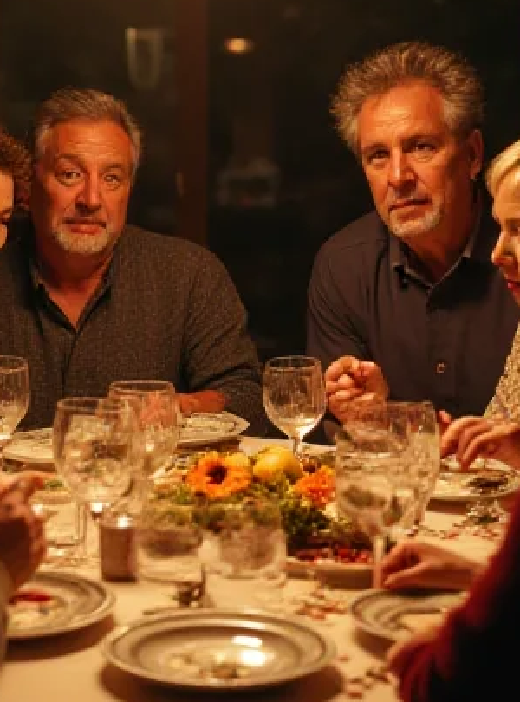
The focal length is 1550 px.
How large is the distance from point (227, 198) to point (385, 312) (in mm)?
1324

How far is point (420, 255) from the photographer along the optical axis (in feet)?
11.9

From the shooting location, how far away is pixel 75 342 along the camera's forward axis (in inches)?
140

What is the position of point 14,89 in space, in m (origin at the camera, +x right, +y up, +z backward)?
(-0.75, 0.80, -4.68)

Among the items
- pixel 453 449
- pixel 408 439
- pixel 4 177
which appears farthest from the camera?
pixel 4 177

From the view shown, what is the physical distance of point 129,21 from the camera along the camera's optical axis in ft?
15.2

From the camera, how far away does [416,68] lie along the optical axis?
3.64 meters

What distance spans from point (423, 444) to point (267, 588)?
281 millimetres

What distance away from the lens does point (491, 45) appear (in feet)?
15.4

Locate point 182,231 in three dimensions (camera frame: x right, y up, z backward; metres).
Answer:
(-0.23, 0.36, -4.67)

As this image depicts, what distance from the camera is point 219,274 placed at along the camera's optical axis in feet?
12.2

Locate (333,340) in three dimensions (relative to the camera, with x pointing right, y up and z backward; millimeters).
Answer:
(173, 25, -3676)

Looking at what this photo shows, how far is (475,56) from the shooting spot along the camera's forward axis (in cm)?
471

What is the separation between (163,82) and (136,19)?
208mm

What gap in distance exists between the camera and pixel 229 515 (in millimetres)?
1951

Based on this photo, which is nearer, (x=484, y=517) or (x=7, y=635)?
(x=7, y=635)

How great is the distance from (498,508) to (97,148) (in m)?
1.55

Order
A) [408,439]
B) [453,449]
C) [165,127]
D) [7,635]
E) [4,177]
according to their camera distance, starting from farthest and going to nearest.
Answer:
[165,127] > [4,177] > [453,449] > [408,439] > [7,635]

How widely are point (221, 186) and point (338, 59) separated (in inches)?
21.4

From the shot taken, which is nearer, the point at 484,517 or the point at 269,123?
the point at 484,517

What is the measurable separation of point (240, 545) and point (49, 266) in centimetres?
178

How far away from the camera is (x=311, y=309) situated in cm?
374

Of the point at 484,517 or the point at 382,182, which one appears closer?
the point at 484,517
